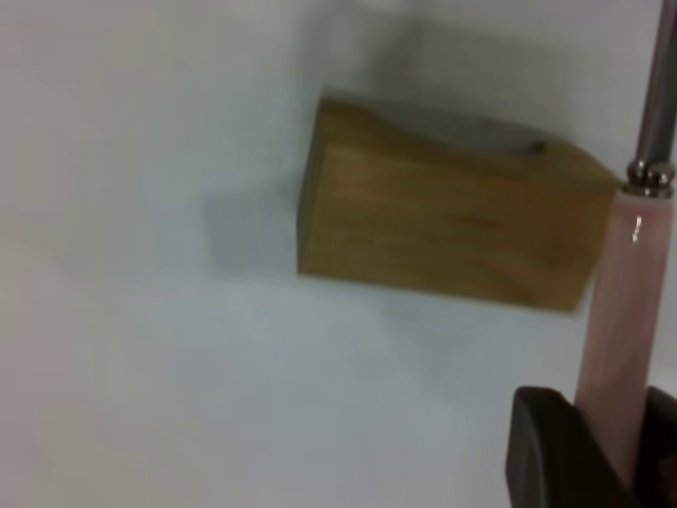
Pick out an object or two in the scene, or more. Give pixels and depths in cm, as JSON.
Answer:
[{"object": "block", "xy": [444, 234], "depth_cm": 13.9}, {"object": "pink spoon", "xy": [624, 297], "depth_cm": 11.1}]

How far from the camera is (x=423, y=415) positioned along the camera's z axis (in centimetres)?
20.5

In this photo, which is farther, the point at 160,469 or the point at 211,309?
the point at 160,469

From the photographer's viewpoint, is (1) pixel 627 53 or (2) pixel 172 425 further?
(2) pixel 172 425

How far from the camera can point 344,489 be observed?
0.719ft

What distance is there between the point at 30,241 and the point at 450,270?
108 mm

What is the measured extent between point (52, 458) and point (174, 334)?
6.5 centimetres

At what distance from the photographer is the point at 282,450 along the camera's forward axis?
0.689ft

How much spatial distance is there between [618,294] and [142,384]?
0.14 metres

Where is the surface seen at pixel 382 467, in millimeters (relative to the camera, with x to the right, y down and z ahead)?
(16, 69, 215)

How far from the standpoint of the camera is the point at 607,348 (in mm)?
111

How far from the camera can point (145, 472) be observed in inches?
8.37

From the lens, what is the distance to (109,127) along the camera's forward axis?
15.4 centimetres

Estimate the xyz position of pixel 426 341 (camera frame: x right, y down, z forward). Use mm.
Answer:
(28, 24, 190)

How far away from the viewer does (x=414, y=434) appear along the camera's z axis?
0.684 feet

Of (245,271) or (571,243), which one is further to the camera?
(245,271)

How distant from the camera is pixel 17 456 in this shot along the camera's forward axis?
20.7 cm

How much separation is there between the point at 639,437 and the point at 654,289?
1.06 inches
